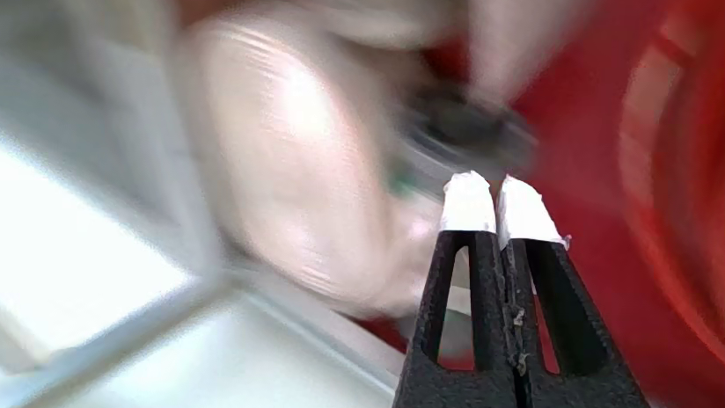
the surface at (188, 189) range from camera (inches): 21.8
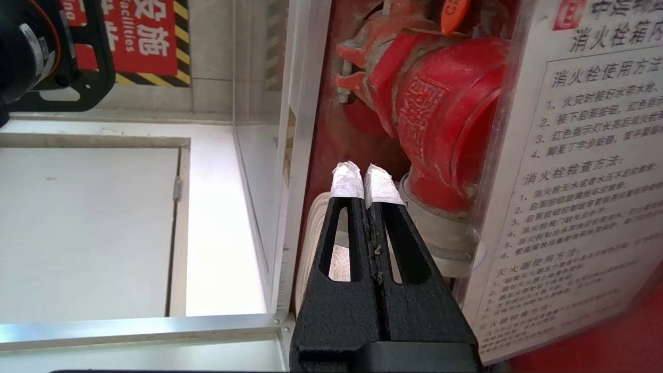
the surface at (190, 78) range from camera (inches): 57.9
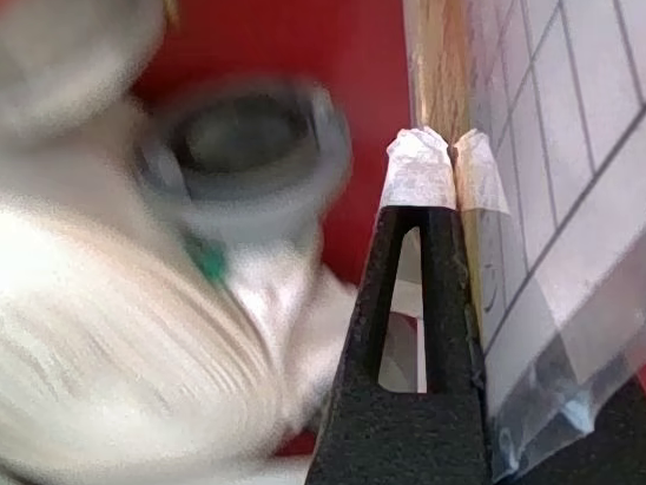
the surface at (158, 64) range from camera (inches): 17.0
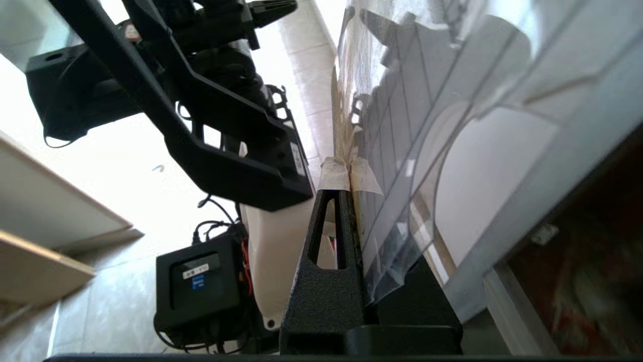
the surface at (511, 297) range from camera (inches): 15.6
